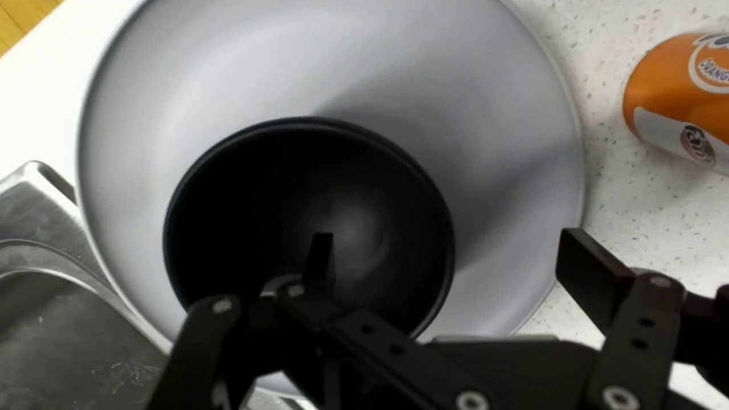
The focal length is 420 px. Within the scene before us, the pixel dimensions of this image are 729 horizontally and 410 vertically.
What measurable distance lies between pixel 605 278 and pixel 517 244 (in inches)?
4.47

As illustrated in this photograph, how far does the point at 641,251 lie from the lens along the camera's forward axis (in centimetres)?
25.1

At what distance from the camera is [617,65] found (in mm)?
209

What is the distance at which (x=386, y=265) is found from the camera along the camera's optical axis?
8.17 inches

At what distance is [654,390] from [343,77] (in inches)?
6.95

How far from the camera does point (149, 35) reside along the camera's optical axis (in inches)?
7.57

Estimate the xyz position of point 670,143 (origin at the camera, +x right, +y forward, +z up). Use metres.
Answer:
(0.135, 0.186, 0.025)

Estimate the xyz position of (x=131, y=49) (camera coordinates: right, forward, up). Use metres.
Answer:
(-0.110, 0.194, 0.070)

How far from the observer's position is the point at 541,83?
201mm

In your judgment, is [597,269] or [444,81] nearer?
[597,269]

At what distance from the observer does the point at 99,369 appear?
0.45m

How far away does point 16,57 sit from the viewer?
0.21 metres

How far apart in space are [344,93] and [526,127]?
9.4 centimetres

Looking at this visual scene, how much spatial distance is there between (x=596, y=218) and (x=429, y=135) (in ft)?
0.37

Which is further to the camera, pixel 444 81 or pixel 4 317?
pixel 4 317

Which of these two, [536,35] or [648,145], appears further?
[648,145]

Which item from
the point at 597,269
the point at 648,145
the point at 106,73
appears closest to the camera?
the point at 597,269

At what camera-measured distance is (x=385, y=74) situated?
20.7cm

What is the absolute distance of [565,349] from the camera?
0.09 meters

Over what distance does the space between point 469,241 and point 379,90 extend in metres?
0.10

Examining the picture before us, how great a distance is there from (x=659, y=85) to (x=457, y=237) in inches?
4.75

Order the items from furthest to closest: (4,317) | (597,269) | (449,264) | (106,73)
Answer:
(4,317) → (106,73) → (449,264) → (597,269)

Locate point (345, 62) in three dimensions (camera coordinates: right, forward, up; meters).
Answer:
(-0.011, 0.205, 0.068)
